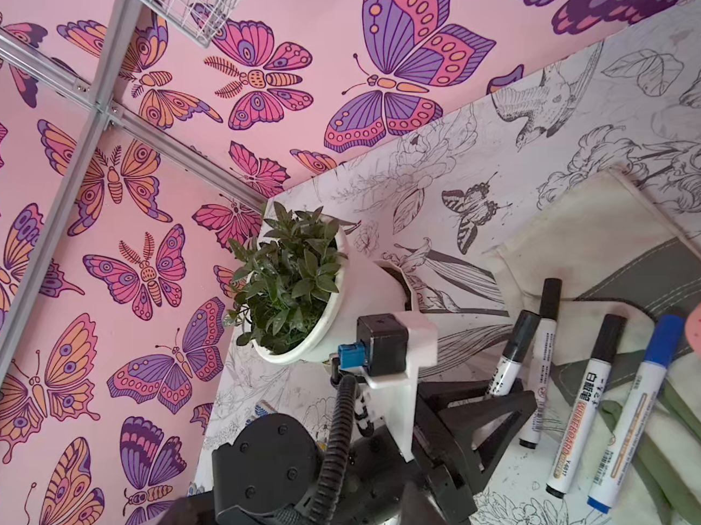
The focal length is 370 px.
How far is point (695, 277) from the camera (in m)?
0.26
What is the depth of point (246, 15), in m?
0.48
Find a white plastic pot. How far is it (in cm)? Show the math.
Pixel: (369, 293)
Edge pixels: (301, 360), (375, 263)
Apparent size = √((375 - 301)² + (360 - 263)²) = 122 px
Real size ≈ 13.8 cm
Distance = focal length · real size / apparent size = 370 · 13.8 / 122 = 41.9 cm
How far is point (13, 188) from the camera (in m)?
0.66
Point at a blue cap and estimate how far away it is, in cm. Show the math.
Pixel: (669, 329)
Edge pixels: (655, 363), (675, 314)
Apparent size = √((675 - 655)² + (363 - 314)²) = 53 px
Real size ≈ 3.5 cm
Distance = focal length · real size / apparent size = 370 · 3.5 / 53 = 24.4 cm
